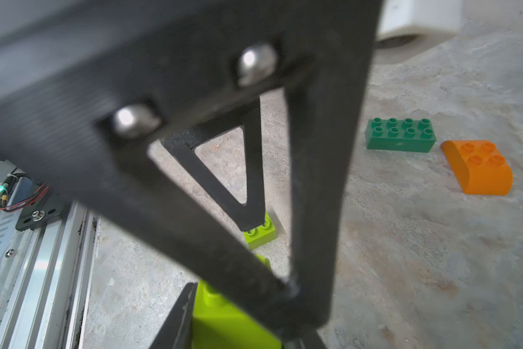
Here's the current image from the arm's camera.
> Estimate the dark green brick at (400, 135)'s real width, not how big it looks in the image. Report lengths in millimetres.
37 millimetres
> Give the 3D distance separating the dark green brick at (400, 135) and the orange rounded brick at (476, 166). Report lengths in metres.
0.069 metres
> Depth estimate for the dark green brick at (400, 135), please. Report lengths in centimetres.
25.5 centimetres
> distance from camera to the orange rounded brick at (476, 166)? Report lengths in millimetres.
210 millimetres
